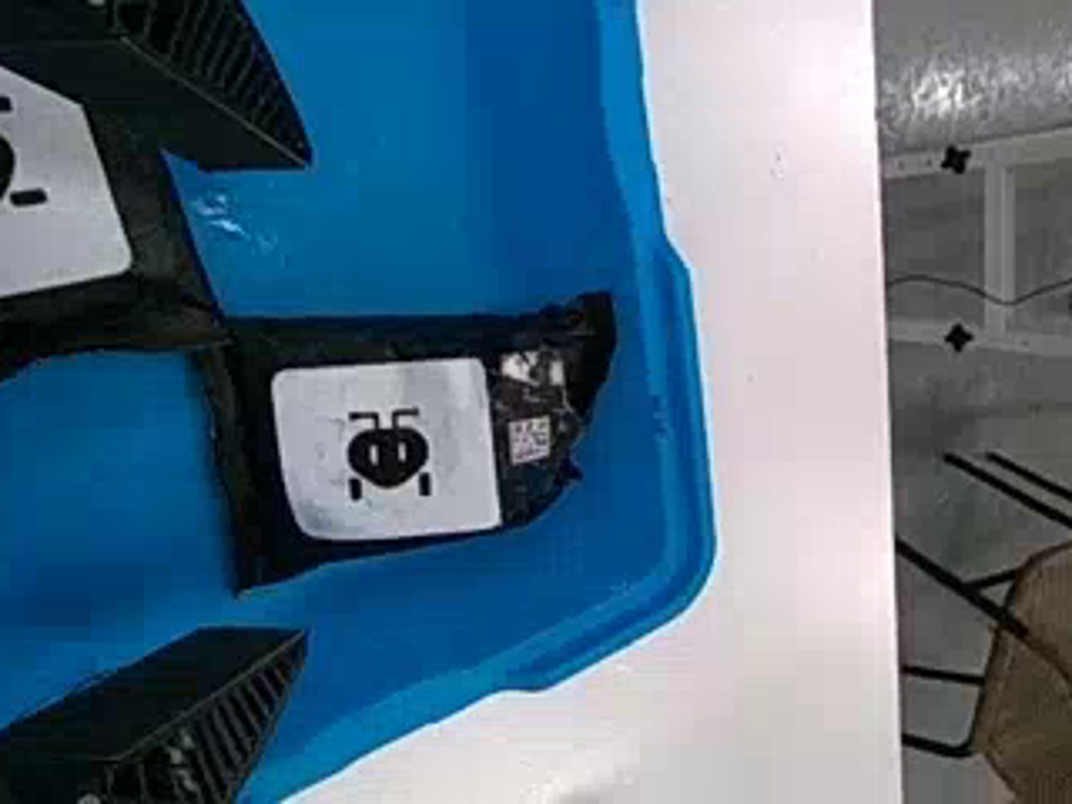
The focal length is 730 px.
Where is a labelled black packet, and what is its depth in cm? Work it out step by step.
Location: (400, 423)
Edges: (217, 458), (593, 392)
Apparent size = √((593 − 217)² + (458 − 392)²) = 382 px
Actual size ≈ 12.2 cm
Depth = focal length × actual size / apparent size = 730 × 12.2 / 382 = 23.3 cm
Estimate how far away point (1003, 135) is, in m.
1.707
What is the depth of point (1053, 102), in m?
1.786
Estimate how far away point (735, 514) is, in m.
0.363
